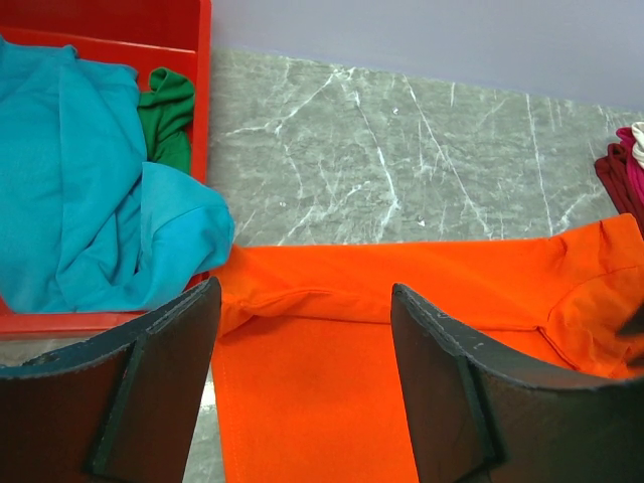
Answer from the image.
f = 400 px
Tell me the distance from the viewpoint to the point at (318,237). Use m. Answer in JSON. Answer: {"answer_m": 0.453}
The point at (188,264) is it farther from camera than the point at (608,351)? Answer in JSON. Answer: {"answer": false}
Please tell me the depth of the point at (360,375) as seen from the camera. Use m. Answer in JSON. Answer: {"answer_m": 0.384}
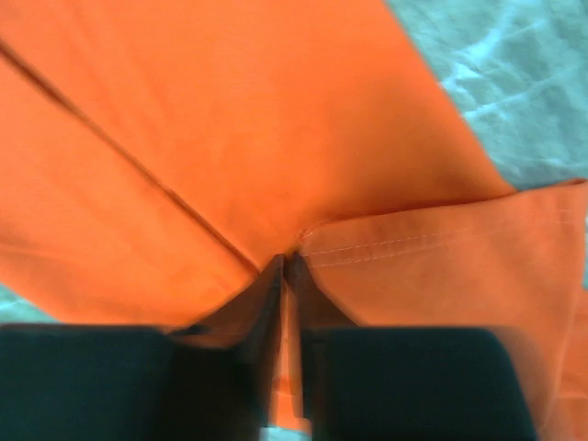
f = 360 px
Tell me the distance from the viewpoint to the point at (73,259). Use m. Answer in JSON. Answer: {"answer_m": 0.182}
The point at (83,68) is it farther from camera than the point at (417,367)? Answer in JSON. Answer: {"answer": true}
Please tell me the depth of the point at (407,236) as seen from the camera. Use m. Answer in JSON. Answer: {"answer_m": 0.172}
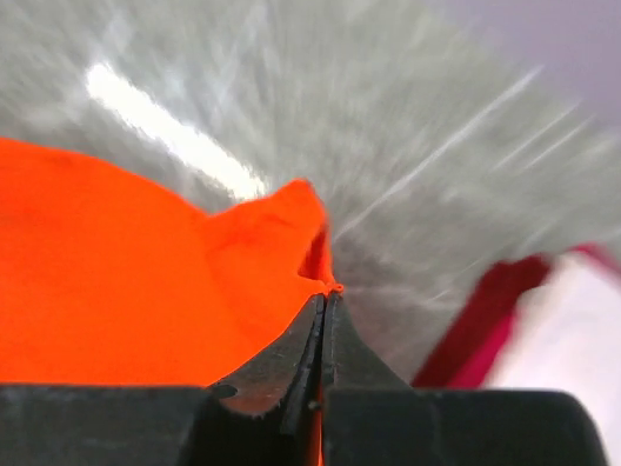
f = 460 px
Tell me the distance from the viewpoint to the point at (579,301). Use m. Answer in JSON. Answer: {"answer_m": 0.316}
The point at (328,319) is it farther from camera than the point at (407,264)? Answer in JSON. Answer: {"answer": false}
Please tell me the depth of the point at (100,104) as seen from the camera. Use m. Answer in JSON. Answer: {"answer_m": 0.406}
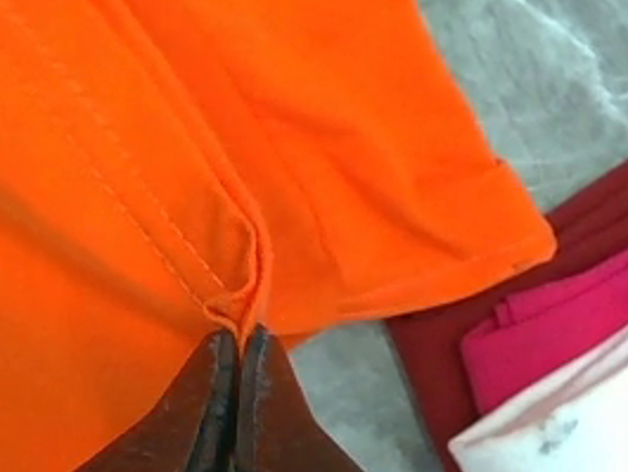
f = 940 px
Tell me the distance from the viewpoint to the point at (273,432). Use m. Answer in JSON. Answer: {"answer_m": 0.101}
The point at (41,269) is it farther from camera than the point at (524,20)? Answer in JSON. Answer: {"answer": false}
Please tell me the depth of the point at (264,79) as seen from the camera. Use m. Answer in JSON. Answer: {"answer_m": 0.303}
